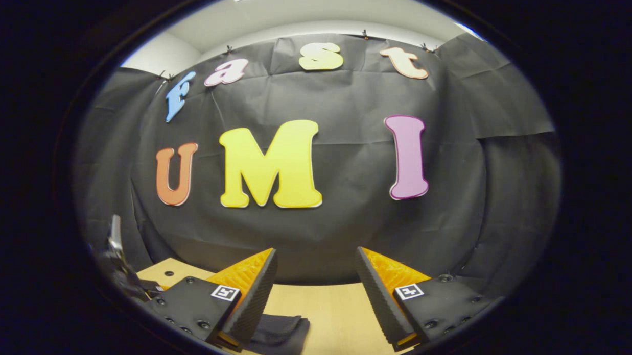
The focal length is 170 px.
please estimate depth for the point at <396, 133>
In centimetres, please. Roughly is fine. 43 cm
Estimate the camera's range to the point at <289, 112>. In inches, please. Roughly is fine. 21 in
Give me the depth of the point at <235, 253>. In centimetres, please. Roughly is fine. 51 cm
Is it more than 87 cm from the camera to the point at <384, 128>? no
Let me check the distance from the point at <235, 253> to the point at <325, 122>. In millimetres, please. 638 mm
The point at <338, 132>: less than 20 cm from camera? no
